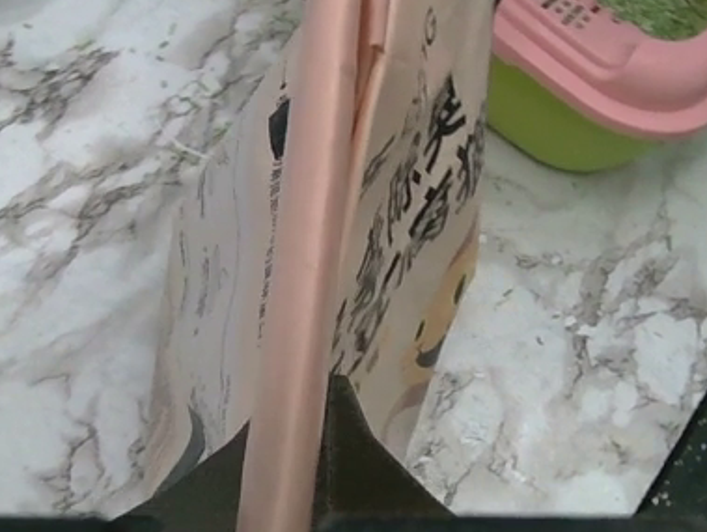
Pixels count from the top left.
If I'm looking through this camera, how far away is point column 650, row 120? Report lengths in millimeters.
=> Approx. 371 mm.
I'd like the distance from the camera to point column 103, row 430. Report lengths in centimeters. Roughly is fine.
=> Approx. 32 cm.
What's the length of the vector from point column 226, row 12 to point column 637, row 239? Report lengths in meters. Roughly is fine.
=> Approx. 0.28 m.
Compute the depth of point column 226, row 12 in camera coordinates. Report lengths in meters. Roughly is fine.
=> Approx. 0.45 m.
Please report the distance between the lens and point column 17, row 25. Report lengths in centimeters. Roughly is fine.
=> Approx. 41 cm.
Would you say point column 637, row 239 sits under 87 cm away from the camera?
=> Yes.
